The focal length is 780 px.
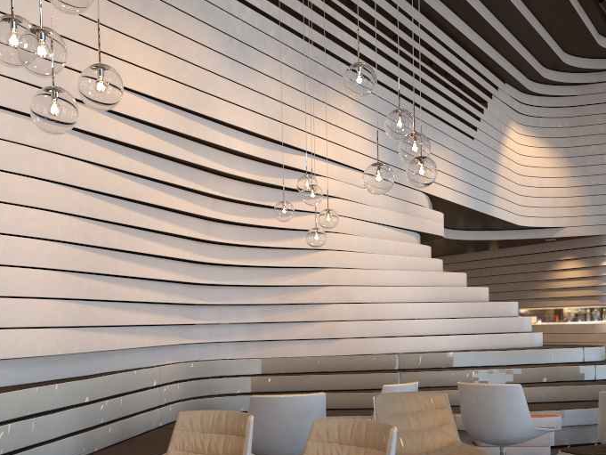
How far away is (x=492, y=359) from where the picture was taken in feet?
27.4

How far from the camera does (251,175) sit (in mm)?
7053

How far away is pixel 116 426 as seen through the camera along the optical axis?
561 cm

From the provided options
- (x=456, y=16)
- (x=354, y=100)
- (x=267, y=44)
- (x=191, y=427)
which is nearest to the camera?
(x=191, y=427)

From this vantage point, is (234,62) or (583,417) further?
(583,417)

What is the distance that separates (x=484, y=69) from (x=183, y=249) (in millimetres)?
7970

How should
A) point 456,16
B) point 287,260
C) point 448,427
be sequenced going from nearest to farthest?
1. point 448,427
2. point 287,260
3. point 456,16

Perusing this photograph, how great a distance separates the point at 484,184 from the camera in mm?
12660

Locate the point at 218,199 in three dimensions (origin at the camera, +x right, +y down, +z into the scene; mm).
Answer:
(-732, -235, 6875)

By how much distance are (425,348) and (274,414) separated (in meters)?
3.42

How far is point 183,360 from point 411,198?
4.01m

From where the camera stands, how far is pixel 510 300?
55.8ft

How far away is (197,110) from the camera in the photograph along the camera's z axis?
244 inches

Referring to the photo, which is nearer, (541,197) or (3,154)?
(3,154)

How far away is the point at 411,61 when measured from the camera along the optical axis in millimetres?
10473

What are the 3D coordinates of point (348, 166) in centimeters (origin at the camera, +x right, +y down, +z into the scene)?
(47, -63, 853)

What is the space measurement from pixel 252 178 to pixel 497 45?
7056 mm

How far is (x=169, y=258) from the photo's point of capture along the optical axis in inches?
256

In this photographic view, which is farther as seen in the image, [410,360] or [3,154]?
[410,360]

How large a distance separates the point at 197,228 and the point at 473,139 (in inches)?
266

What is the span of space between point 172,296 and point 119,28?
2.17 m

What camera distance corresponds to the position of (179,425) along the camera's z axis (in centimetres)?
434

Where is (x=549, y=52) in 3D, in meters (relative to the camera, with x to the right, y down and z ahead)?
(4.03, -2.81, 13.81)
